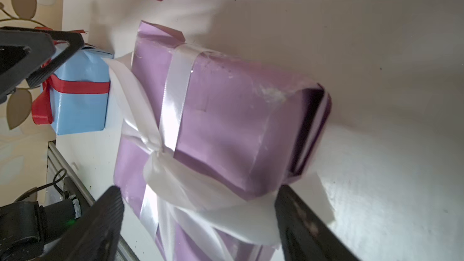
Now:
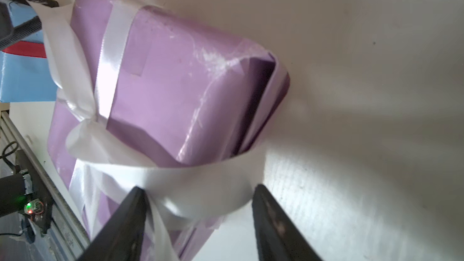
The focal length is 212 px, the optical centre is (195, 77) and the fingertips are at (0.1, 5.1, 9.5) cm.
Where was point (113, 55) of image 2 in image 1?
[176, 95]
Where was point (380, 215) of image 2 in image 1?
[407, 220]
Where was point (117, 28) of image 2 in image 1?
[178, 72]
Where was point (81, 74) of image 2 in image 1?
[147, 112]
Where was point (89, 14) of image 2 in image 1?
[150, 62]
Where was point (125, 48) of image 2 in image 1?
[187, 89]
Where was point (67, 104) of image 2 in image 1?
[139, 140]
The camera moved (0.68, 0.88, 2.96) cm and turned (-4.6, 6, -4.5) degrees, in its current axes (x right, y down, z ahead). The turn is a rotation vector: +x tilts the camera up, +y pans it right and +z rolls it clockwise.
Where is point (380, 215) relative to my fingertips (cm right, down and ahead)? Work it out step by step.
In image 1: (407, 220)
Lens distortion: small
Without the rotation = (407, 220) rotated by (4.6, -6, 4.5) degrees = (349, 199)
Parallax in x = 349 - 380 = -31 px
Pixels from centre = 349 - 195 = 154 px
Depth = (focal length * move right - pixels from centre * move ahead) / parallax = (212 * 0.68 - 154 * 2.96) / (-31) = (144.16 - 455.84) / (-31) = -311.68 / (-31) = 10.1 cm
Right of the camera: about 8.8 cm
Down from the camera: about 6.1 cm
Offset = (right, down, depth) - fingertips = (8.8, 6.1, 10.1) - (0.1, 5.1, 9.5) = (8.7, 1.0, 0.6) cm
Between the fingers? no
